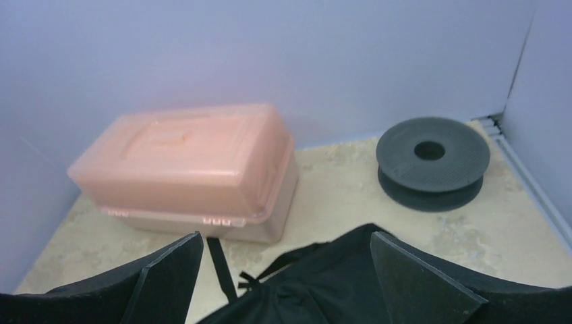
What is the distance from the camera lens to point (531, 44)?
1.767 feet

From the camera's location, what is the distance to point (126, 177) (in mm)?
522

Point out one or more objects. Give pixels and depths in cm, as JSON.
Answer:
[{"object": "bag", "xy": [324, 287], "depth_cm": 41.7}]

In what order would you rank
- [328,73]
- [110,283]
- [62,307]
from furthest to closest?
[328,73] > [110,283] > [62,307]

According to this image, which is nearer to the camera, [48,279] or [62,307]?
[62,307]

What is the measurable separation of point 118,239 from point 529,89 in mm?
950

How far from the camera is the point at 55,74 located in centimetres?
64.6

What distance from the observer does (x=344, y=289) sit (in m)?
0.405

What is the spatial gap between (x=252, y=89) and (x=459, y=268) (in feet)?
2.020

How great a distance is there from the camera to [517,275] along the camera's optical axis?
439mm

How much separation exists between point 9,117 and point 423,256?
39.50 inches

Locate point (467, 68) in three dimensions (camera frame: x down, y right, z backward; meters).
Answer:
(-0.202, 0.367, -0.603)

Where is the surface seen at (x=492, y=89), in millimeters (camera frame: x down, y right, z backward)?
(-166, 440, -632)

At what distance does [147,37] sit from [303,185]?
0.446 metres

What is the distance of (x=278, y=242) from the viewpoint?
1.919 feet

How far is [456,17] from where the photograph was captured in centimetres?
53.6

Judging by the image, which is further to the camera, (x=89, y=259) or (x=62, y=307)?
(x=89, y=259)

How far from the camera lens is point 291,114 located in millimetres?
698
